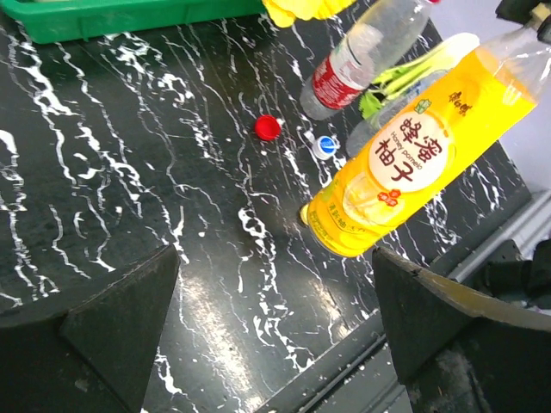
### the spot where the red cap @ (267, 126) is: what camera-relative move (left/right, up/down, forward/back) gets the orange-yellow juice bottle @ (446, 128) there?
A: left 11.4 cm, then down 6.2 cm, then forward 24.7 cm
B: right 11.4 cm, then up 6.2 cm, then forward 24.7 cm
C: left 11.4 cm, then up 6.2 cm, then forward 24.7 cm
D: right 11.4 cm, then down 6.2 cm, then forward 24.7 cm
C: left 11.4 cm, then up 6.2 cm, then forward 24.7 cm

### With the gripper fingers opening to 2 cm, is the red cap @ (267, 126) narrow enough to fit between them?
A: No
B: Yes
A: No

